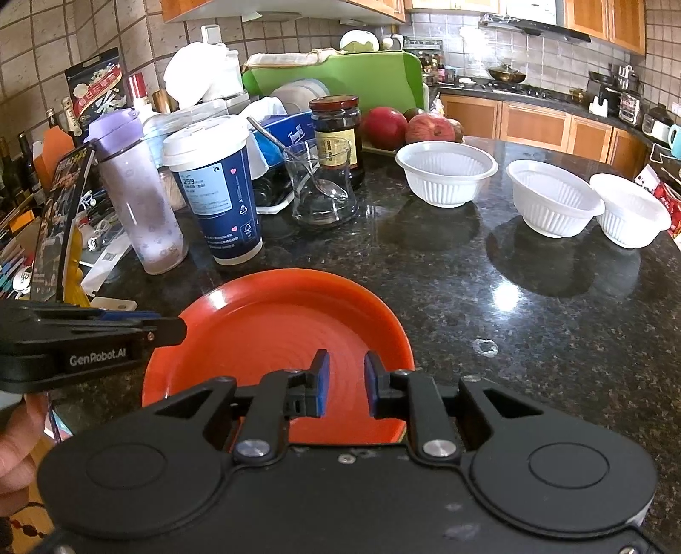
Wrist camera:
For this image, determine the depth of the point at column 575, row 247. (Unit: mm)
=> 313 millimeters.
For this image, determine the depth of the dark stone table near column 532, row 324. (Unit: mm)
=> 242 millimeters.
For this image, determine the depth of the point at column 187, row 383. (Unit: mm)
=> 213 millimeters.
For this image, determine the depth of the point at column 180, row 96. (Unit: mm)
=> 394 millimeters.
